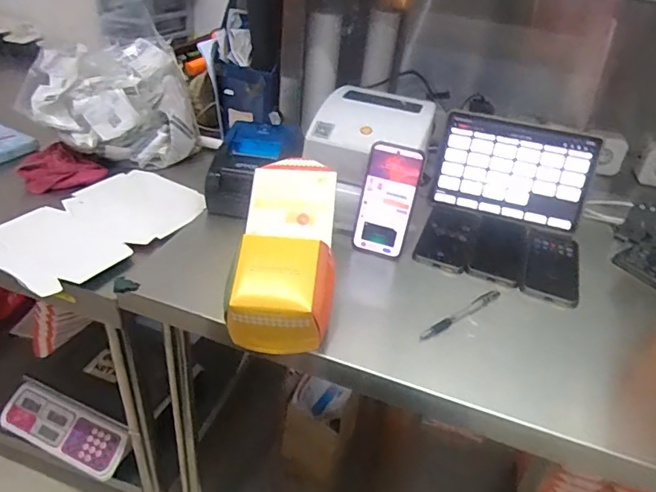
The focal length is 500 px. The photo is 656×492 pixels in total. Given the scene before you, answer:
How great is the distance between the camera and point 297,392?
3.456 feet

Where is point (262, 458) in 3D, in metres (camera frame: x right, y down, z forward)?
(-0.171, 0.561, 1.305)

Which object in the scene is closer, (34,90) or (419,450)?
(34,90)

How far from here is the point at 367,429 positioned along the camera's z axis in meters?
1.333

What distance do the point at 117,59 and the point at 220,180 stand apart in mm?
298

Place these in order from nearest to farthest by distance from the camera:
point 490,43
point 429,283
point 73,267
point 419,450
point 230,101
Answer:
point 429,283, point 73,267, point 230,101, point 490,43, point 419,450

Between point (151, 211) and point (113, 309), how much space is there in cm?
25.5

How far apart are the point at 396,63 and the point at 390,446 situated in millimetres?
949

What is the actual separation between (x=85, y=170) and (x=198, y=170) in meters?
0.197

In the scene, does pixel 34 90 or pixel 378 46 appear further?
pixel 378 46

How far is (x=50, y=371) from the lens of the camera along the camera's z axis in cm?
117.1

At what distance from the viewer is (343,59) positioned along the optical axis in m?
1.038

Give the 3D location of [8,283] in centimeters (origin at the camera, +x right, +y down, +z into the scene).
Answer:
(-43.9, 5.2, 68.2)

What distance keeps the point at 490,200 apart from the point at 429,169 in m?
0.132

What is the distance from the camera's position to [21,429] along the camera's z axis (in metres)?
1.086

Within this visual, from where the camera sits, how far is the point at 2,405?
1134mm

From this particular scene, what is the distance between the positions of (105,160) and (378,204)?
20.36 inches

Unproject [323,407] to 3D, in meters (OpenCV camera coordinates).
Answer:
(-0.009, 0.360, 1.103)

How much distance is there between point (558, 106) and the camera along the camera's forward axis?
1225 millimetres

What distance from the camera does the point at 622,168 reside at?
108.4cm

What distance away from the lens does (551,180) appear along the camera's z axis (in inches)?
32.74

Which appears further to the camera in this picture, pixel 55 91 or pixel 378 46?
pixel 378 46

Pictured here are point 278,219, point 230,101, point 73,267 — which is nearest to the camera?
point 278,219
